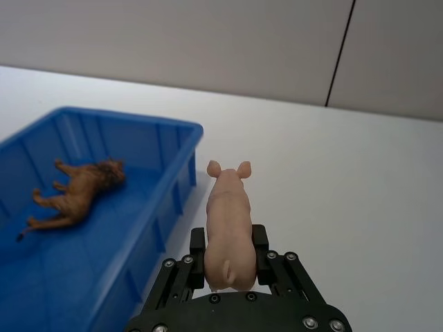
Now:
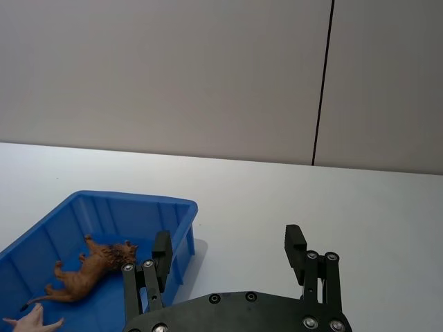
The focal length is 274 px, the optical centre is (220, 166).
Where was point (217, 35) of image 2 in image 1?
out of view
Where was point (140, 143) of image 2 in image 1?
[135, 71]
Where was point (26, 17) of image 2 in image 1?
out of view
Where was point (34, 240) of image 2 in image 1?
[8, 154]
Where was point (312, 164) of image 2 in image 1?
[326, 105]
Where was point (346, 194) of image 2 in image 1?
[363, 138]
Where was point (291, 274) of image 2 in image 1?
[302, 212]
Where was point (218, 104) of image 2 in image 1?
[228, 27]
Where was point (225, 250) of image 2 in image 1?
hidden
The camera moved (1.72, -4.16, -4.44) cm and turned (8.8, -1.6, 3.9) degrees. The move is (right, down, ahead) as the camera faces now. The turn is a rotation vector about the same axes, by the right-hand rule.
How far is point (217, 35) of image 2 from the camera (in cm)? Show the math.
In image 1: out of view, so can't triangulate
Depth ≈ 48.0 cm
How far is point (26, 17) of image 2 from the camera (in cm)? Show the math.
In image 1: out of view, so can't triangulate
Depth ≈ 53.5 cm
